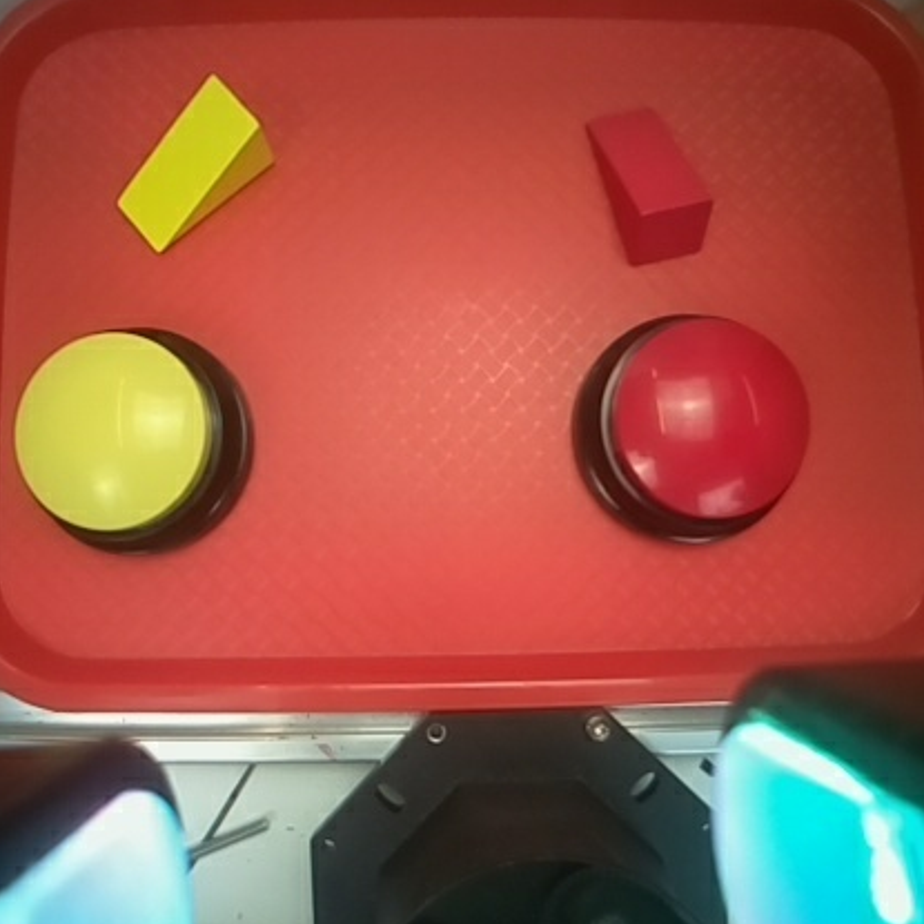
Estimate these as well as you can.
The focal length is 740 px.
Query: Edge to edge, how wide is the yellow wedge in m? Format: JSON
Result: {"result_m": 0.034}
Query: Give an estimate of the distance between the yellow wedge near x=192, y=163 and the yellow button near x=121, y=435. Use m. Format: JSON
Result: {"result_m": 0.114}
